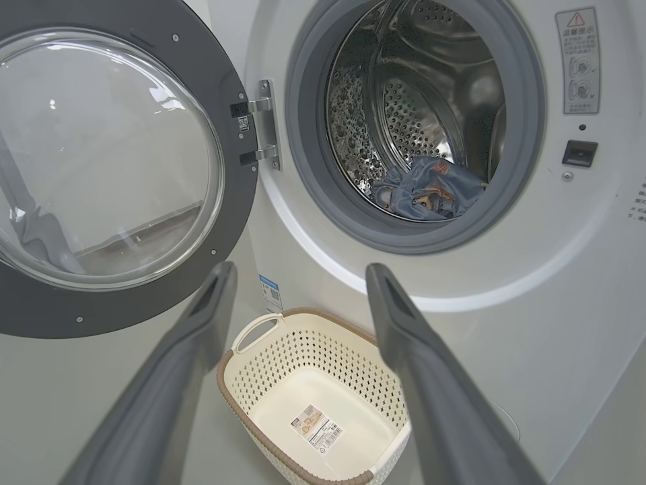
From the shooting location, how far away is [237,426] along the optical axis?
0.547 meters

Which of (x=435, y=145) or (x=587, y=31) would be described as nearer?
(x=587, y=31)

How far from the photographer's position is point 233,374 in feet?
1.645

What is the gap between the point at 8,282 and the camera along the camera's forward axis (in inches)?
11.88

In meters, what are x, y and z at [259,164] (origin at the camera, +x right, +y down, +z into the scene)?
(-0.102, -0.123, 0.521)

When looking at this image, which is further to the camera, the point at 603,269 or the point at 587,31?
the point at 603,269

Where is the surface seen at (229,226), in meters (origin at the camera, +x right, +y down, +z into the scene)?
(-0.138, -0.023, 0.476)

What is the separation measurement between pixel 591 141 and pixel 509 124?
60mm

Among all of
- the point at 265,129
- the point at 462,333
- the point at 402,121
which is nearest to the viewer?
the point at 462,333

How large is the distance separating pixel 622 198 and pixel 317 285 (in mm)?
394

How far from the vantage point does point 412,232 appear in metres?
0.427

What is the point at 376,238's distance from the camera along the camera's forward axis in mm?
456

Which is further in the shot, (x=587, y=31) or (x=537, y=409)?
(x=537, y=409)

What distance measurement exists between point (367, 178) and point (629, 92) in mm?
352

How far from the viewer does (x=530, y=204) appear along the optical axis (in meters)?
0.323

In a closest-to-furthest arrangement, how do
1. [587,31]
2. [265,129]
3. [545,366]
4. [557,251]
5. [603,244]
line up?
1. [587,31]
2. [603,244]
3. [557,251]
4. [545,366]
5. [265,129]

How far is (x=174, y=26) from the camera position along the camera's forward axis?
34.0 cm

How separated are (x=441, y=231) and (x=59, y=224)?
41.0cm

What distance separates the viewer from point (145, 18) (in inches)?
12.51

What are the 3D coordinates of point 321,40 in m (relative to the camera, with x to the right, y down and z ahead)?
(-0.002, -0.235, 0.387)

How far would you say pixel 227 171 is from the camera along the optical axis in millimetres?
448

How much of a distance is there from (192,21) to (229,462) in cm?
60.3

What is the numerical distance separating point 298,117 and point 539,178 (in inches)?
11.29
